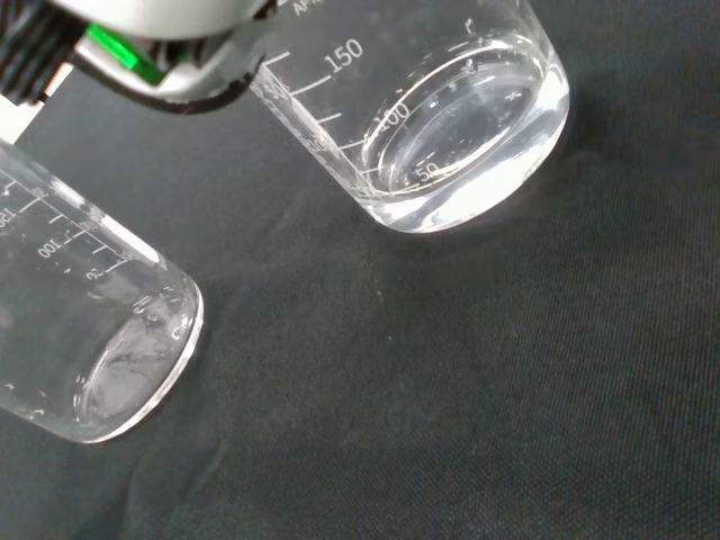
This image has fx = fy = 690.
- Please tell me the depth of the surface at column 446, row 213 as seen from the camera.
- approximately 17.0 centimetres
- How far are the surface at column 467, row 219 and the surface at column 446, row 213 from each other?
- approximately 0.6 centimetres
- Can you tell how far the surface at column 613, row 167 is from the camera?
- approximately 15.3 centimetres
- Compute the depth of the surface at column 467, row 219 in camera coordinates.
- approximately 17.1 centimetres
